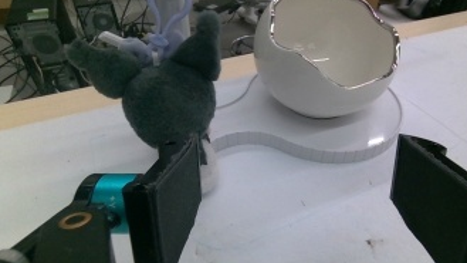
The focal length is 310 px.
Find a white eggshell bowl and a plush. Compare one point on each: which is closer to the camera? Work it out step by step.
White eggshell bowl: at (328, 47), depth ≈ 33.5 cm
Plush: at (165, 91), depth ≈ 19.4 cm
Depths: 19.4 < 33.5
Answer: plush
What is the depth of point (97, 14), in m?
1.337
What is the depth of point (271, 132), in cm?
28.9
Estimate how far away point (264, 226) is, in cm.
23.1
